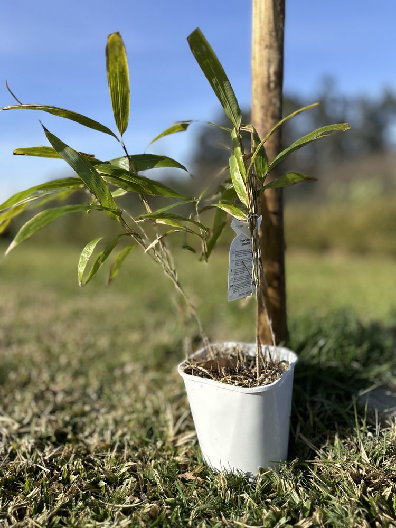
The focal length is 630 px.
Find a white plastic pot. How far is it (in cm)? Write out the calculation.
Position in the image: (242, 418)
Endpoints: (231, 472), (254, 345)
Size in the image = sqrt((254 - 231)^2 + (472 - 345)^2) = 129 px
Physical size: about 17.4 cm
Depth = focal length * physical size / size in the image = 630 * 17.4 / 129 = 85.0 cm
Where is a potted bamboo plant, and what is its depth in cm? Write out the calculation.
Position in the image: (242, 370)
Endpoints: (198, 28), (242, 472)
Size in the image = sqrt((242 - 198)^2 + (472 - 28)^2) = 446 px
Physical size: about 59.9 cm
Depth = focal length * physical size / size in the image = 630 * 59.9 / 446 = 84.6 cm
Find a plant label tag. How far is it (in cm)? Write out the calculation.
Position in the image: (240, 262)
Endpoints: (239, 298), (242, 222)
Size in the image = sqrt((242 - 239)^2 + (298 - 222)^2) = 76 px
Physical size: about 10.1 cm
Depth = focal length * physical size / size in the image = 630 * 10.1 / 76 = 83.7 cm
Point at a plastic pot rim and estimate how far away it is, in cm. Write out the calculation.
Position in the image: (234, 387)
Endpoints: (178, 373), (293, 367)
Size in the image = sqrt((293 - 178)^2 + (373 - 367)^2) = 115 px
Physical size: about 15.5 cm
Depth = focal length * physical size / size in the image = 630 * 15.5 / 115 = 84.9 cm
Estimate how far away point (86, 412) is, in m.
1.117
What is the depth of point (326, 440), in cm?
94.0
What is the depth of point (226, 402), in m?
0.836
